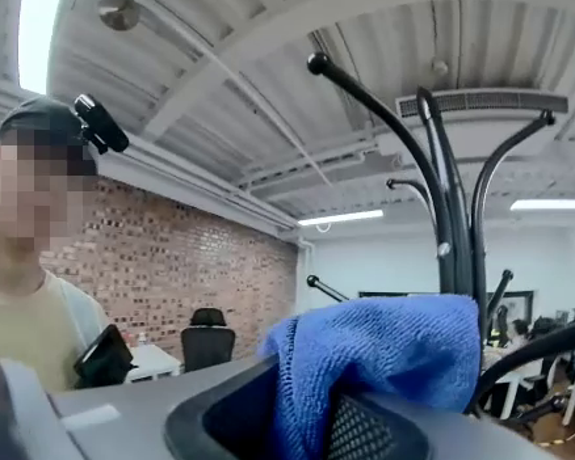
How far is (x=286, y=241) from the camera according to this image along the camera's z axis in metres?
4.054

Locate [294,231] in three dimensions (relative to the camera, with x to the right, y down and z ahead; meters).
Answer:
(0.134, 0.021, 3.717)

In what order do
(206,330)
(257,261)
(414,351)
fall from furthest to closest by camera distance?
(257,261), (206,330), (414,351)

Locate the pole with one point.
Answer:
(452, 232)

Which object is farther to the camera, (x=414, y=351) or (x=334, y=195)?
(x=334, y=195)

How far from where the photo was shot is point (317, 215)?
4012mm

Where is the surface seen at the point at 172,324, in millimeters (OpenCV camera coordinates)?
(-1326, 1023, 1928)

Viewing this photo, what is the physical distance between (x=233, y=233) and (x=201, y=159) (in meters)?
1.113

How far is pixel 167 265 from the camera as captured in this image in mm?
2020

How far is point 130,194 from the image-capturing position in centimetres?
178.2

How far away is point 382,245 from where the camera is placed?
3434 millimetres

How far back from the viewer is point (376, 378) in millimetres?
64

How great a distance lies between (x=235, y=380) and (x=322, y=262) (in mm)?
4048

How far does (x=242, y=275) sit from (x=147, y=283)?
138.6 cm

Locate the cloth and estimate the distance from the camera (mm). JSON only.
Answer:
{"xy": [366, 351], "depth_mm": 67}

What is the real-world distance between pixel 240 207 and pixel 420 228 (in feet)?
9.212

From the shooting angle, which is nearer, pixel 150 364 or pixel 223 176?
pixel 150 364

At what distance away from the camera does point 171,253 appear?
207.8 cm

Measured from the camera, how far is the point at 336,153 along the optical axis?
176.8 centimetres
